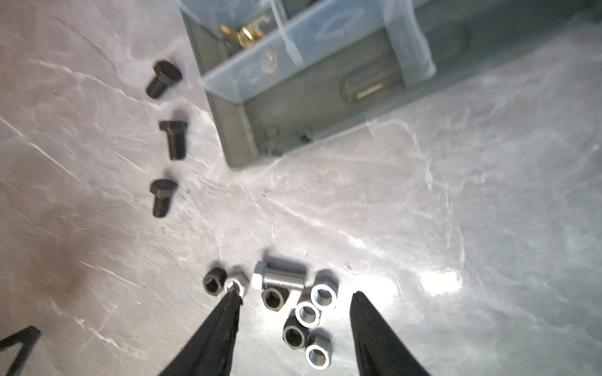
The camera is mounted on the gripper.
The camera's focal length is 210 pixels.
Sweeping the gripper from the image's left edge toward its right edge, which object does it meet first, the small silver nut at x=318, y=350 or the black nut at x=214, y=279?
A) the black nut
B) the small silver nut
A) the black nut
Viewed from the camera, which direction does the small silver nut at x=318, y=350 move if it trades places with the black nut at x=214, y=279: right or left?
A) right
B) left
B) left
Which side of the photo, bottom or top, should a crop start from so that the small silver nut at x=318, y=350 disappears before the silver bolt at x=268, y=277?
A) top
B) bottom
B) bottom
